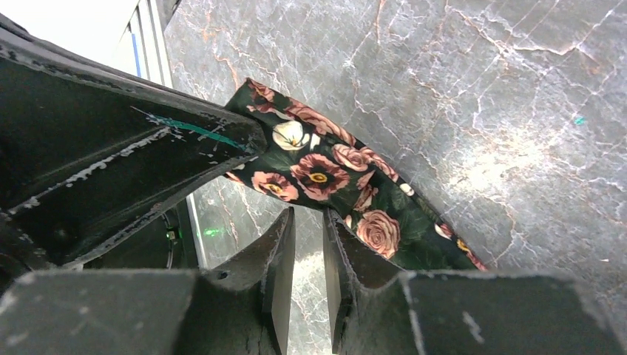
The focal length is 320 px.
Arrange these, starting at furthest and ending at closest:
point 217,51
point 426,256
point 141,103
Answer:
point 217,51
point 426,256
point 141,103

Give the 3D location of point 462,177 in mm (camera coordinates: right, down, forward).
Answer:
(64, -1, 135)

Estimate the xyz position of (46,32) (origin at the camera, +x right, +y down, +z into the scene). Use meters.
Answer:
(-0.336, -0.185, 0.402)

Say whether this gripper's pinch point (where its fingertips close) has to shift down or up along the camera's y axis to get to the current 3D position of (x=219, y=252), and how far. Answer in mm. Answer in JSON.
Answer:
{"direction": "down", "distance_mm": 42}

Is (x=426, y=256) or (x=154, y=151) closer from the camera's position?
(x=154, y=151)

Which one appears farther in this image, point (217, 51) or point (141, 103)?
point (217, 51)

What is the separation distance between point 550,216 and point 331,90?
122mm

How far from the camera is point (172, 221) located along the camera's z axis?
278mm

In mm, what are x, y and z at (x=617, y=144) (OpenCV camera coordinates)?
(100, -11, 104)

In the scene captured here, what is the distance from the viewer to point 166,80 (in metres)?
0.335

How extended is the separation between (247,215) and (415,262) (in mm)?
133

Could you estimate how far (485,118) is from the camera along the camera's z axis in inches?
5.12

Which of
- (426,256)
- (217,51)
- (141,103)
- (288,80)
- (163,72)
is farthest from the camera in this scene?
(163,72)

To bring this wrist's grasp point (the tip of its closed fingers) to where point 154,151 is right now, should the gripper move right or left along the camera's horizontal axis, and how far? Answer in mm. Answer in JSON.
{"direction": "left", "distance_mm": 52}

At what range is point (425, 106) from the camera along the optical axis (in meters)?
0.147

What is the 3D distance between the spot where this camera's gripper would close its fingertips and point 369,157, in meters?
0.038

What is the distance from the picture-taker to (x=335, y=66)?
0.606 ft

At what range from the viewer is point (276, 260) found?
86mm

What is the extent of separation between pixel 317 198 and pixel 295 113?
3.7 centimetres

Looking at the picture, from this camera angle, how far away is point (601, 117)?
10.6 centimetres

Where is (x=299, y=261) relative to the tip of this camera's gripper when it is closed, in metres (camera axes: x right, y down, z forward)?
(-0.006, 0.034, 0.046)

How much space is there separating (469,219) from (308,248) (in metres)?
0.092

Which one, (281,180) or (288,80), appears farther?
(288,80)

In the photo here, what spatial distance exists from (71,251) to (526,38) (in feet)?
0.579

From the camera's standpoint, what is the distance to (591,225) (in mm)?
107

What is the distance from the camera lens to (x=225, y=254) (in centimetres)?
24.8
